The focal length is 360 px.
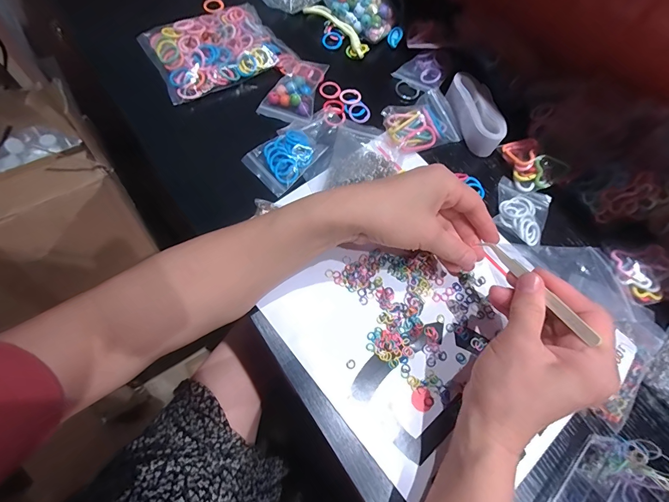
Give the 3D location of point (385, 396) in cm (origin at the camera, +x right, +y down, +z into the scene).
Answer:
(4.4, 12.5, 30.6)

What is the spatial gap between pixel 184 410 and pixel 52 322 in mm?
297

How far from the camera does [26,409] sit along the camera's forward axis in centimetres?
22.3

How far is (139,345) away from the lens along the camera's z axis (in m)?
0.282

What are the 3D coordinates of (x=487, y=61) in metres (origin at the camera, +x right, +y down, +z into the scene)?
(0.187, -0.231, 0.434)

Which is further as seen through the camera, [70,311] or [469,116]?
[469,116]

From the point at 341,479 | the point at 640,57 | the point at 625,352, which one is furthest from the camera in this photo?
the point at 341,479

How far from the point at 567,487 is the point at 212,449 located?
1.364 feet

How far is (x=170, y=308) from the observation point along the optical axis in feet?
0.922

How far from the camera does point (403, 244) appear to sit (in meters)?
0.283

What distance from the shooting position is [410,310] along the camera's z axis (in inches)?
13.13

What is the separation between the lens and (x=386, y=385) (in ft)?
1.014

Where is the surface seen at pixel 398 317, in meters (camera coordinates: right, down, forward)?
(0.059, 0.062, 0.331)

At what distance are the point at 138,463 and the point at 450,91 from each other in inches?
24.06

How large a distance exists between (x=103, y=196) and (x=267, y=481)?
54.1cm

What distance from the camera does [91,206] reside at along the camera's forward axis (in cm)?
60.3

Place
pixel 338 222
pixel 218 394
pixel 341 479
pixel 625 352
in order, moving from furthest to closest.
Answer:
pixel 341 479 → pixel 218 394 → pixel 625 352 → pixel 338 222

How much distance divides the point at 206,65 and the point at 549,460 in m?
0.519

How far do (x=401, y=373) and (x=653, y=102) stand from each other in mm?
395

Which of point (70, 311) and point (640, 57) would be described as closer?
point (70, 311)

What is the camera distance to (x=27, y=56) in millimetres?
887

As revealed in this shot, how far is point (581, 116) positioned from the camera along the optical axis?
1.316 ft

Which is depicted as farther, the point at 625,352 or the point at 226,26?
the point at 226,26
